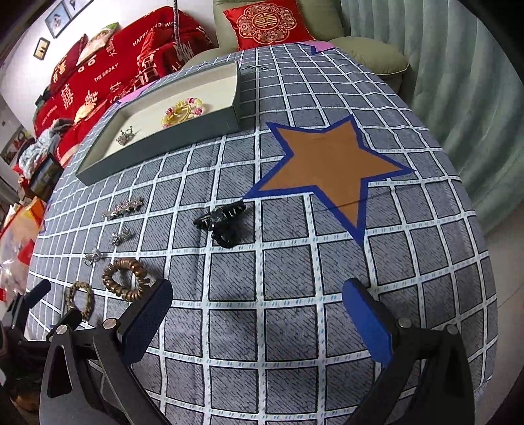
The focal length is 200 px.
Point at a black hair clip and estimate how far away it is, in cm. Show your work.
Position in the image: (215, 222)
Edge pixels: (215, 208), (235, 241)
Size in pixels = √((235 - 215)² + (241 - 208)²) = 39 px
Real size ≈ 3.0 cm
Distance from the camera = focal length · real size / size in pixels = 200 · 3.0 / 39 = 15.4 cm
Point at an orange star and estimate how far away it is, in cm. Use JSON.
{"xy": [330, 162], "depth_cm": 17.0}
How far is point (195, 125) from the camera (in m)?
0.200
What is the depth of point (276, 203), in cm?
16.2
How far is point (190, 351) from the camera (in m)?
0.120
